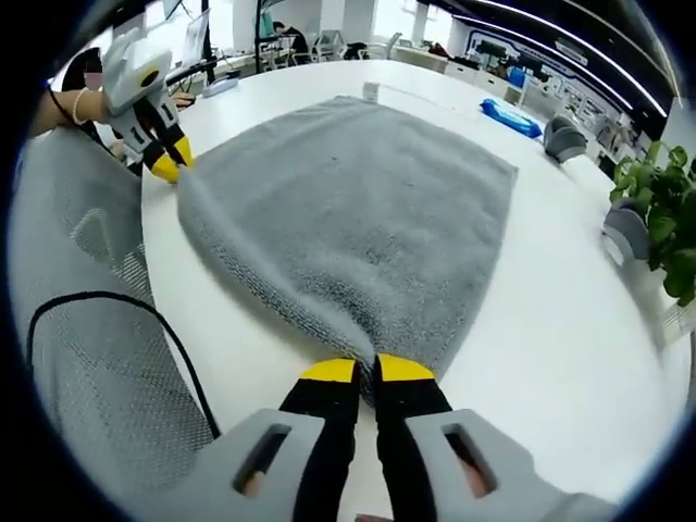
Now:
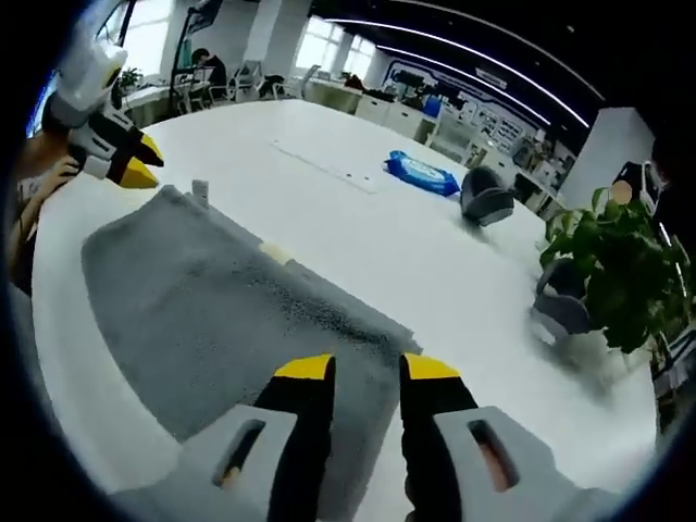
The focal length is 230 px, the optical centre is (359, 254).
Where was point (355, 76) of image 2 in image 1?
[437, 44]
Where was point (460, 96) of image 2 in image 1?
[543, 69]
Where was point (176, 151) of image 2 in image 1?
[297, 85]
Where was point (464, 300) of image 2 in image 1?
[548, 195]
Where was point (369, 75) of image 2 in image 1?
[450, 44]
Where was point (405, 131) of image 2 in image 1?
[493, 92]
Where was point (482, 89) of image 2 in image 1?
[564, 64]
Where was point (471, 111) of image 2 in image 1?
[556, 87]
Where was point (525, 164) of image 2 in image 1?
[609, 144]
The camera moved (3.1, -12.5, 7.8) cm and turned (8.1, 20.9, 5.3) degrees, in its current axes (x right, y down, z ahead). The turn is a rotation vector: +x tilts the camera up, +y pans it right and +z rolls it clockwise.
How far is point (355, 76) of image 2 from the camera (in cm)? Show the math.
Same point in image 1: (437, 44)
Lens distortion: too large to triangulate
Depth by eye ~ 295.9 cm
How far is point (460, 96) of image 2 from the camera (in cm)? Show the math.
Same point in image 1: (543, 69)
Lens distortion: too large to triangulate
Depth by eye ~ 434.0 cm
